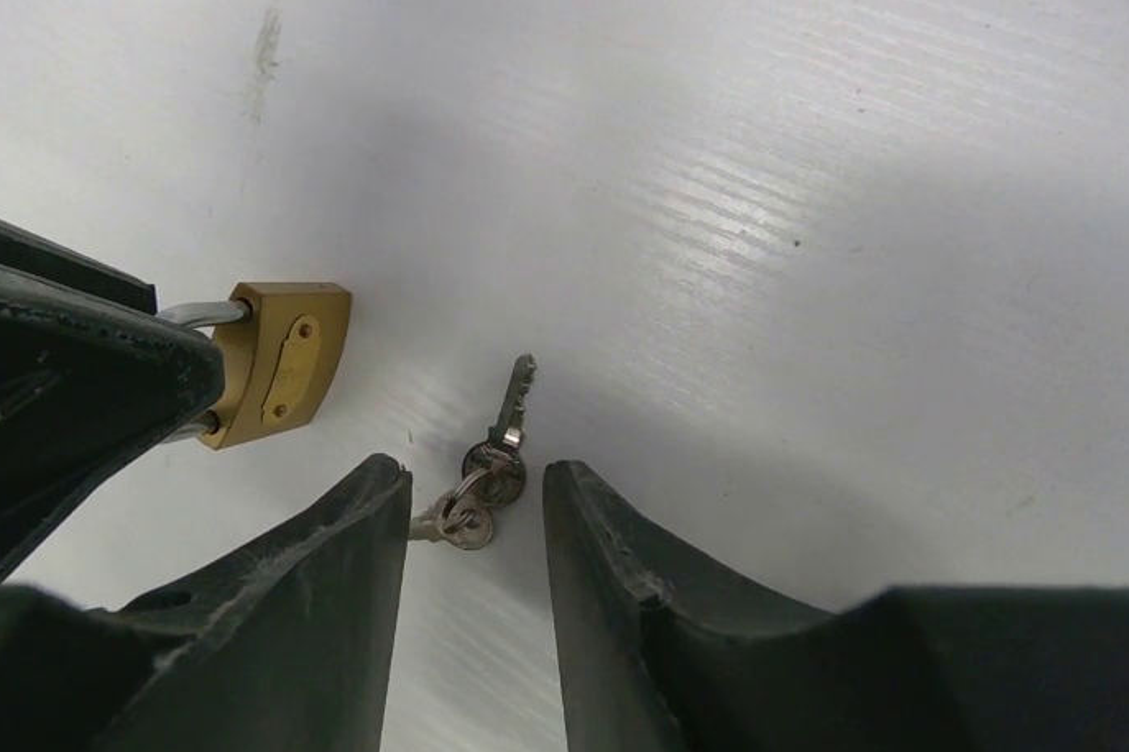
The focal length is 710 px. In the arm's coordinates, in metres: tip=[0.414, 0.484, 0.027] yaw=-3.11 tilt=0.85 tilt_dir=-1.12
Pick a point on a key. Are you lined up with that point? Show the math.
Key: pixel (495, 455)
Where the gripper would land if lowered straight down: (489, 465)
Offset right in the image: about 0.001 m
Offset up in the image: about 0.003 m
Image right, in the arm's axes = (cos(yaw), sin(yaw)) = (cos(-3.11), sin(-3.11)) = (-1.000, -0.032)
Image up, in the arm's axes = (-sin(yaw), cos(yaw)) = (0.032, -1.000)
Move = offset right * image right + offset up * image up = 0.001 * (-1.000, -0.032) + 0.003 * (0.032, -1.000) = (-0.001, -0.003) m
New position = tip + move = (0.414, 0.484) + (-0.001, -0.003) = (0.413, 0.481) m
Length of the move = sqrt((-0.001)^2 + (-0.003)^2) = 0.003 m
Lined up (within 0.02 m)? 0.003 < 0.02, so yes
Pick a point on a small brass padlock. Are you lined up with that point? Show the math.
Small brass padlock: pixel (281, 347)
Where the gripper would land if lowered straight down: (489, 465)
Offset right in the image: about -0.039 m
Offset up in the image: about 0.026 m
Image right, in the arm's axes = (cos(yaw), sin(yaw)) = (cos(-3.11), sin(-3.11)) = (-1.000, -0.032)
Image up, in the arm's axes = (-sin(yaw), cos(yaw)) = (0.032, -1.000)
Move = offset right * image right + offset up * image up = -0.039 * (-1.000, -0.032) + 0.026 * (0.032, -1.000) = (0.040, -0.025) m
New position = tip + move = (0.414, 0.484) + (0.040, -0.025) = (0.454, 0.459) m
Length of the move = sqrt(0.040^2 + (-0.025)^2) = 0.047 m
Lined up (within 0.02 m)? 0.047 >= 0.02, so no
